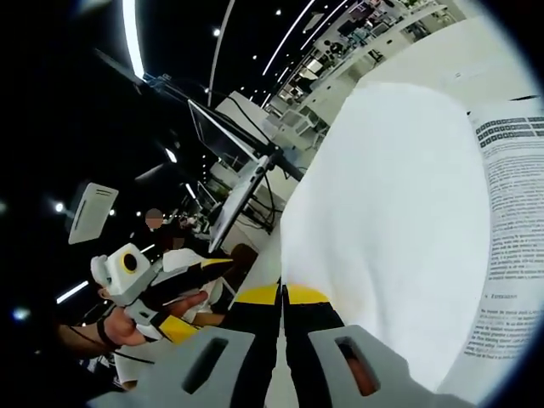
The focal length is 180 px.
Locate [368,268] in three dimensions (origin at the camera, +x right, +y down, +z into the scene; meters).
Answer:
(0.093, 0.062, 0.163)

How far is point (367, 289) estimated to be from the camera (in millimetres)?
146

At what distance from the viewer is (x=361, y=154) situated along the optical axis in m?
0.31

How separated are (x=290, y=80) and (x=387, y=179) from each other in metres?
5.55

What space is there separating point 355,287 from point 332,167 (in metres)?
0.29

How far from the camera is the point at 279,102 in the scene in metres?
4.63

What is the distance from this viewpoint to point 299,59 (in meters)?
4.10

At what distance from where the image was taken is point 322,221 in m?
0.30

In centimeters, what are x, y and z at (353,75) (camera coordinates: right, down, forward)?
(115.9, -207.9, 206.5)

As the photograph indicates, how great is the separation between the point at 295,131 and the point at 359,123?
305.1 cm

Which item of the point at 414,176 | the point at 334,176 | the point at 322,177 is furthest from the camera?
the point at 322,177

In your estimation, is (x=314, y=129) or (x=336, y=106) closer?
(x=336, y=106)

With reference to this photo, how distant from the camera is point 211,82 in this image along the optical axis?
3031mm

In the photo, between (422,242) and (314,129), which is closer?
(422,242)

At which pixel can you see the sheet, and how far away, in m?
[390, 212], 0.178 m

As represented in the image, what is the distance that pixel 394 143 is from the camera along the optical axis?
0.23 m

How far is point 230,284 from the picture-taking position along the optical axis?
4.160ft

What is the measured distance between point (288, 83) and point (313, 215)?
18.012 feet
